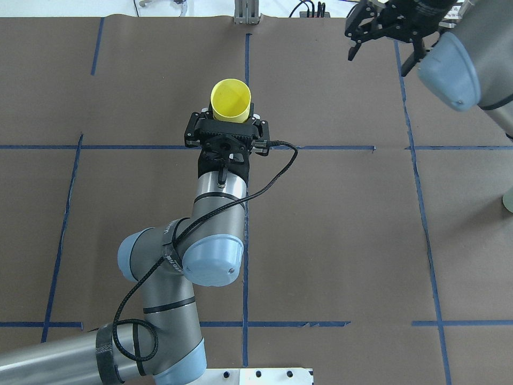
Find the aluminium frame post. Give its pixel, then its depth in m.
(246, 12), 0.990 m
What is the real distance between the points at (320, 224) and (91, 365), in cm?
52.1
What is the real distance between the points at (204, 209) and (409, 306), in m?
0.51
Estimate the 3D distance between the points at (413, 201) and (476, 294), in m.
0.23
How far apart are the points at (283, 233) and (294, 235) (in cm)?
2.4
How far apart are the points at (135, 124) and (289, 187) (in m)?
0.41
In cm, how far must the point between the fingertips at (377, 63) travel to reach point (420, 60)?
6.6
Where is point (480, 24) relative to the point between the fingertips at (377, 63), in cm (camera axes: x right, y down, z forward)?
2.2, 4.4, -24.1
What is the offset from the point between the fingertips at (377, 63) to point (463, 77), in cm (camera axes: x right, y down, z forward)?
1.1, 9.3, -23.0
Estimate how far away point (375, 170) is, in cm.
88.4
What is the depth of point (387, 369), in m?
0.73
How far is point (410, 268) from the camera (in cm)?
79.6
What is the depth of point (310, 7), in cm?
113.1
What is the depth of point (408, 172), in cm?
87.8
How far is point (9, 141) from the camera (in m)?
0.90
